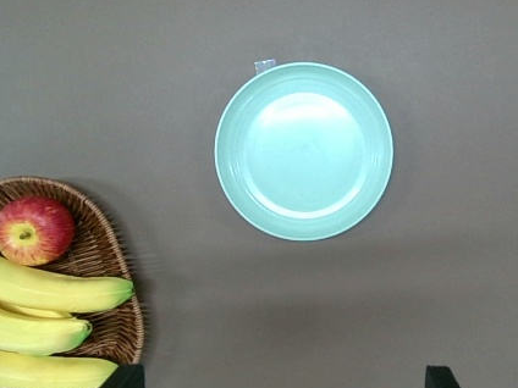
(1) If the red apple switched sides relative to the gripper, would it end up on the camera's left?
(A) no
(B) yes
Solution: (A) no
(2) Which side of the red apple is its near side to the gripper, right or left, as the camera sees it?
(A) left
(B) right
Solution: (B) right
